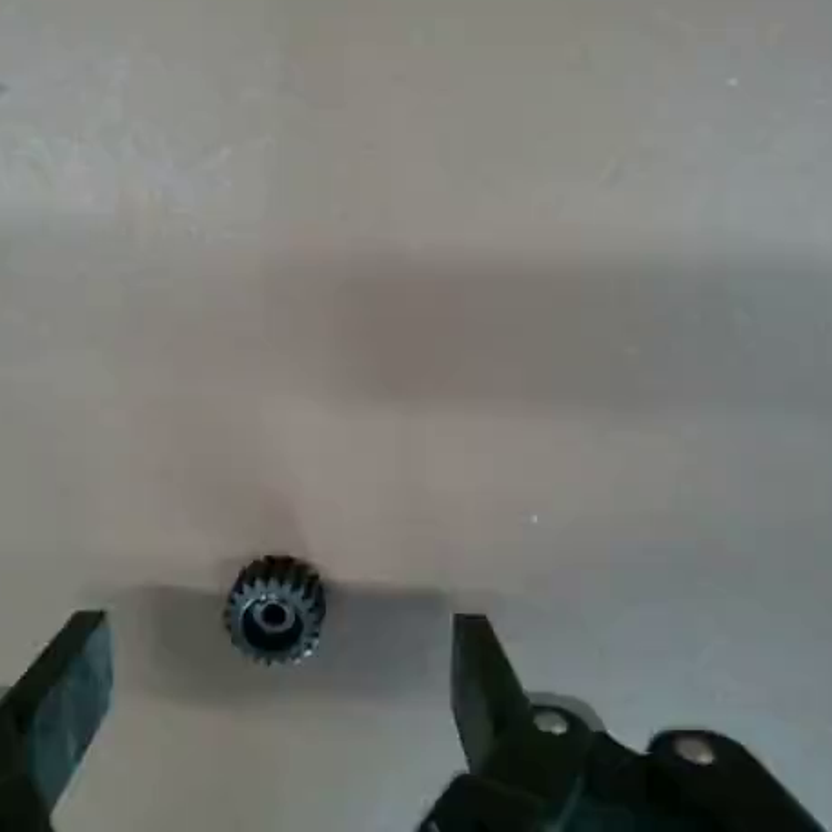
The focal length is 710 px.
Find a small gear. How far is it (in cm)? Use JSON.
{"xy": [275, 605], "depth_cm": 15.5}
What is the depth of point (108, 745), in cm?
17.5
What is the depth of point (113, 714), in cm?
17.3
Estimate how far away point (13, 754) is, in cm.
9.3
